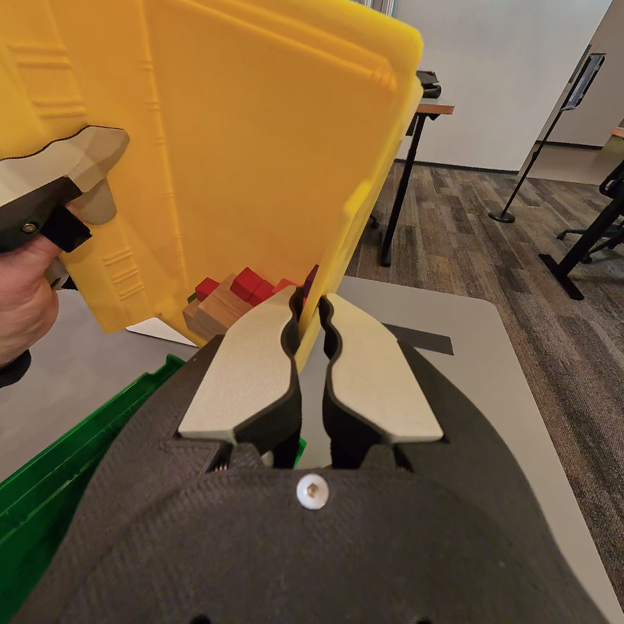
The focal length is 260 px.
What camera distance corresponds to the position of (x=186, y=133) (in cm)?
19.7

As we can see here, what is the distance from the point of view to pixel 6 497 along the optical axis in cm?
23.8

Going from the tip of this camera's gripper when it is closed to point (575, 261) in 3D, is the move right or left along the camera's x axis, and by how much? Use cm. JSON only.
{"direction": "right", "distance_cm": 183.9}

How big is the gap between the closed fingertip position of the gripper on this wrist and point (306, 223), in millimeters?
71

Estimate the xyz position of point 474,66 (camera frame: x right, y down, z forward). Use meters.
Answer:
(1.967, -2.965, 3.165)

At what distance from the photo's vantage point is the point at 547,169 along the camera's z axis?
404.9 cm

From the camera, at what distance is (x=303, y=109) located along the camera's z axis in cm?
15.0

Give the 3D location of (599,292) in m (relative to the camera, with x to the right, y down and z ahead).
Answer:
(2.023, -0.140, 1.840)

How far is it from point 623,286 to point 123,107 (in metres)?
2.967

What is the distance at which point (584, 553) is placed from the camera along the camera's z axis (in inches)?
11.54

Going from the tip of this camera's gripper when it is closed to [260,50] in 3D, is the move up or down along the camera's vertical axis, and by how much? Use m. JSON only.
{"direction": "up", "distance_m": 0.135}

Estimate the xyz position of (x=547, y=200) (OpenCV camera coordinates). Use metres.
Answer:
(2.853, -1.351, 3.168)

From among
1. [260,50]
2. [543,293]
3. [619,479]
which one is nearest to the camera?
[260,50]

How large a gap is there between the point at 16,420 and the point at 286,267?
0.461 m

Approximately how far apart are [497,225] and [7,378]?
3263 millimetres

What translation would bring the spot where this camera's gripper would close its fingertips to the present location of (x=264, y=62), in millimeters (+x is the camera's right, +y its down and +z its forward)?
(-27, -131, 4)

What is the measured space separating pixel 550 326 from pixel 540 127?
3448mm

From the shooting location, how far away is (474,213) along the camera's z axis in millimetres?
2763

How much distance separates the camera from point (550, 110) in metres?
3.280

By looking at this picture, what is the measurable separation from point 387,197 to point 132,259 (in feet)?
10.480

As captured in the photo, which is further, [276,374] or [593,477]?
[593,477]

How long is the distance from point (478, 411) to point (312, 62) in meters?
0.175

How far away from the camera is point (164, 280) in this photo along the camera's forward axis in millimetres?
275

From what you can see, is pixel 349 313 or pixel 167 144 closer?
pixel 349 313

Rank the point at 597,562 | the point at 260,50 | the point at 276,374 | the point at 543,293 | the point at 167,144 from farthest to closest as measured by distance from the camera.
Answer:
the point at 543,293, the point at 597,562, the point at 167,144, the point at 260,50, the point at 276,374

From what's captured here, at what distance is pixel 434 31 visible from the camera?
3061mm
